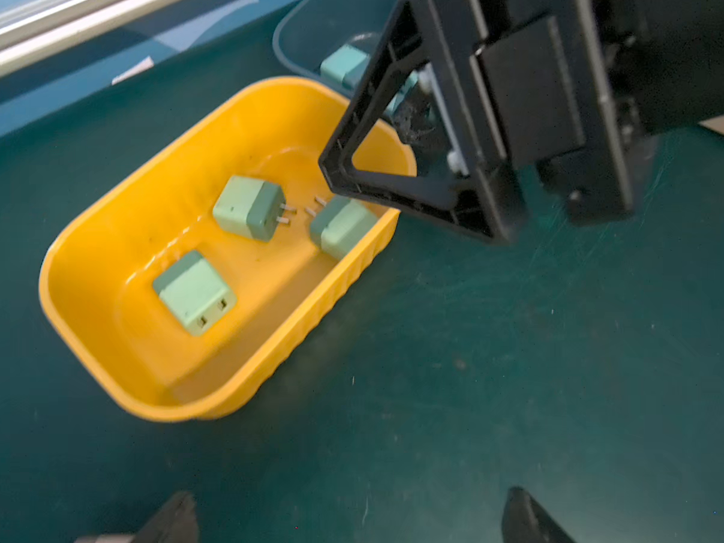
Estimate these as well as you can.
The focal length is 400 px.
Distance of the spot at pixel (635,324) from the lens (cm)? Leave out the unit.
28.9

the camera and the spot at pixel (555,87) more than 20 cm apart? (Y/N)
N

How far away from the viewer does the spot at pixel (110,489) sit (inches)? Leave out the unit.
9.8

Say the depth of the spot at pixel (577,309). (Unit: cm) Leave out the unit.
29.4

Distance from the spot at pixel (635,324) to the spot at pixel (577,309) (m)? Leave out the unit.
0.039

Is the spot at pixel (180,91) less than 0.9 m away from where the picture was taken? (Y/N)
Y

